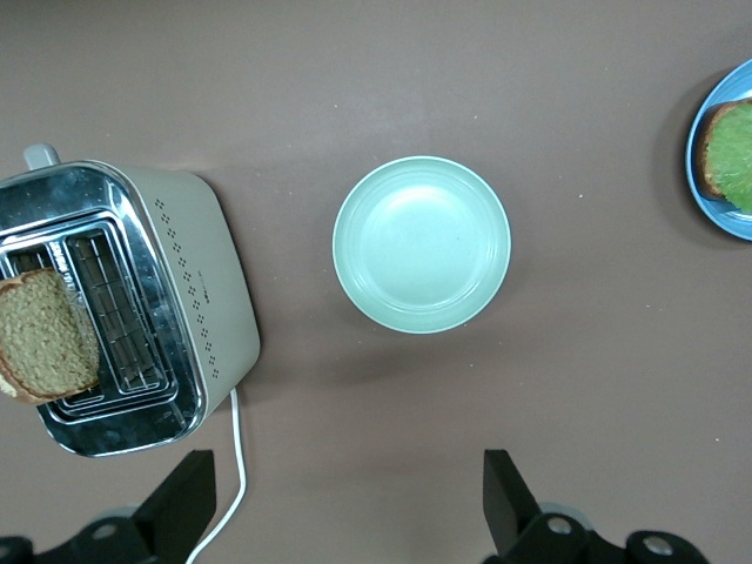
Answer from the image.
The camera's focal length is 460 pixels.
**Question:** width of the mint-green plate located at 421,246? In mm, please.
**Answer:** 199

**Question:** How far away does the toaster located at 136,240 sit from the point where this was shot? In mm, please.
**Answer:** 361

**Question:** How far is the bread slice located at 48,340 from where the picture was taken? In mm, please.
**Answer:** 369

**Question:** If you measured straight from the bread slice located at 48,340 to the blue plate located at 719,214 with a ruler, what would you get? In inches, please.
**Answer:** 26.4

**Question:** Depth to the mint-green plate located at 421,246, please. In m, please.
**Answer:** 0.527

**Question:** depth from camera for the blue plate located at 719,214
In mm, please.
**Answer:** 499

